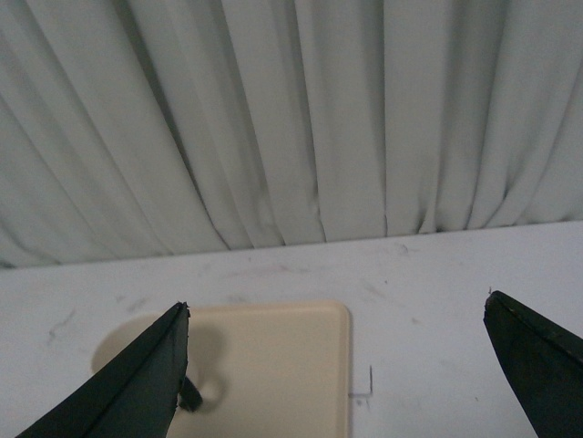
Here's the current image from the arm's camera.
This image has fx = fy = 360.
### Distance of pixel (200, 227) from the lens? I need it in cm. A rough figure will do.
62 centimeters

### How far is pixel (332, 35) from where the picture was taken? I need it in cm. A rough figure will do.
41 centimeters

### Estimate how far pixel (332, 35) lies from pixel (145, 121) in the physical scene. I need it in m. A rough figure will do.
0.27 meters

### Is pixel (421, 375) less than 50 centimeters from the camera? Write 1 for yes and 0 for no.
1

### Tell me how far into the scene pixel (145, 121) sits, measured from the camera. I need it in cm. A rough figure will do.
50 centimeters

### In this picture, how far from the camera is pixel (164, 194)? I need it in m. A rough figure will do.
0.58 meters

